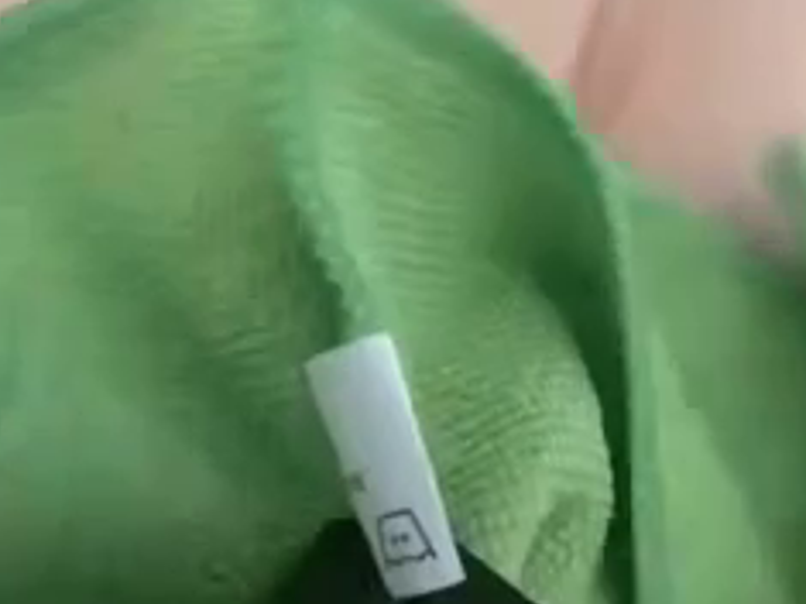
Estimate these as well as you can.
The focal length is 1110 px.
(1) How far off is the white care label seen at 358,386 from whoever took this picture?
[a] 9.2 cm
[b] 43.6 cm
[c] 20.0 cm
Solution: [a] 9.2 cm
